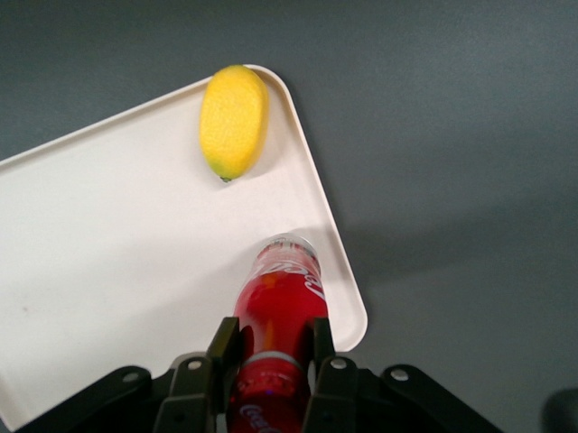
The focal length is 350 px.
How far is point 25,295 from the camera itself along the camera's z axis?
12.31 inches

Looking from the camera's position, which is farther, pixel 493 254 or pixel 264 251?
pixel 493 254

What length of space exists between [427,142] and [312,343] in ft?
0.693

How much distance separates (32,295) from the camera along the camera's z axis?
31.3cm

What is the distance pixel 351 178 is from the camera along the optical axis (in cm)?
29.3

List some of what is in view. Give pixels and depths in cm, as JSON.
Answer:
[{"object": "tray", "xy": [108, 271], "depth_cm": 30.8}, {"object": "coke bottle", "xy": [275, 311], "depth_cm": 15.1}]

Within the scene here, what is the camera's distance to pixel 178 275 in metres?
0.309

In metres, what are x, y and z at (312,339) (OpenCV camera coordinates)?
(0.008, 0.051, 0.144)

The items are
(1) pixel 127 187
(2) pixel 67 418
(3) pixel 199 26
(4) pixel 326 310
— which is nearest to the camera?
(2) pixel 67 418

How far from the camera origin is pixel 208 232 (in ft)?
0.988

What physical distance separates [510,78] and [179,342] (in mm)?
364

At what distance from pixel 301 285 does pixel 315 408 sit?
0.094 metres

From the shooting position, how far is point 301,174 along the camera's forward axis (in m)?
0.291

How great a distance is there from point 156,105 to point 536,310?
38.0 cm

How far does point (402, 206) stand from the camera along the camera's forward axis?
0.298 meters

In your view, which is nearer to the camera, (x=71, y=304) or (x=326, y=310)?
(x=326, y=310)

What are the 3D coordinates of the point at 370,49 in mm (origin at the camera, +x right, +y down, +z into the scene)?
(61, -133, 273)

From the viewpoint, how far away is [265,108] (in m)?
0.245
